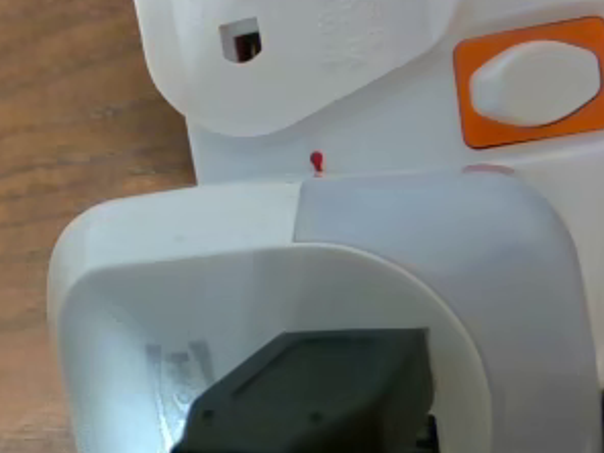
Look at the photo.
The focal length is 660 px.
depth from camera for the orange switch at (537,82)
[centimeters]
Approximately 9.6 centimeters

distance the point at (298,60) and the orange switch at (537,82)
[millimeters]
Approximately 33 millimeters

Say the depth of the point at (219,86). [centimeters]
Approximately 10.1 centimeters

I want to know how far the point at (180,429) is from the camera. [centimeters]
Approximately 8.0 centimeters

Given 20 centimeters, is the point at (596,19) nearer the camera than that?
Yes

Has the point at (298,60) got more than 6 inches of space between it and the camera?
No

